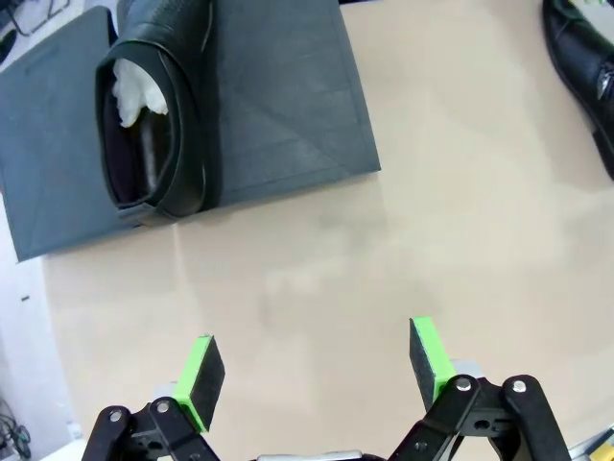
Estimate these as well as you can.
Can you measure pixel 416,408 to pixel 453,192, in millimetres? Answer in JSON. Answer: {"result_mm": 229}
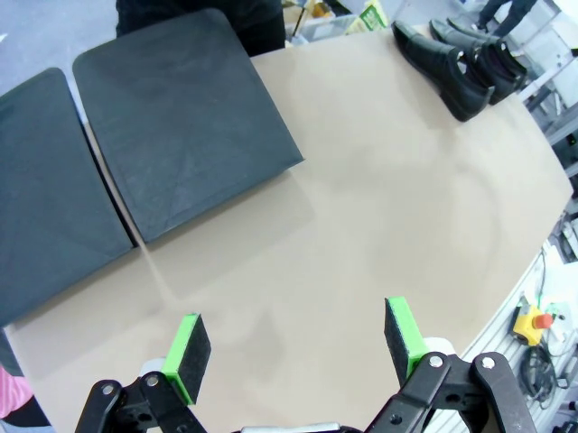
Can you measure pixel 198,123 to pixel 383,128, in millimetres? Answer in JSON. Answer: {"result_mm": 320}
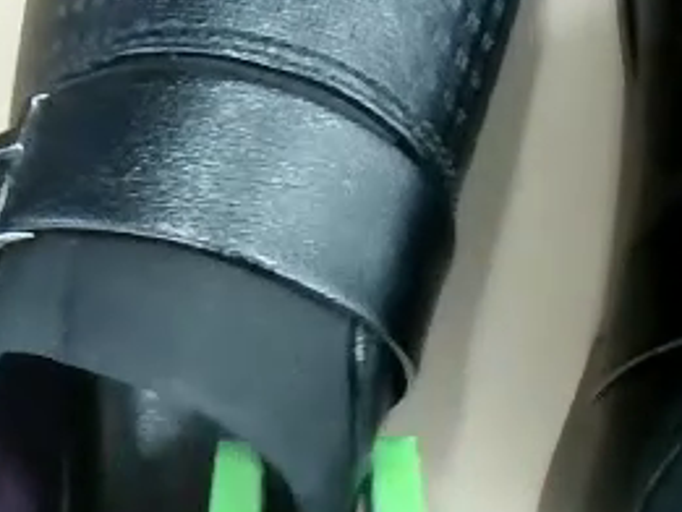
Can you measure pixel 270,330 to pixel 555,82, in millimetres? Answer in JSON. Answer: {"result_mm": 105}
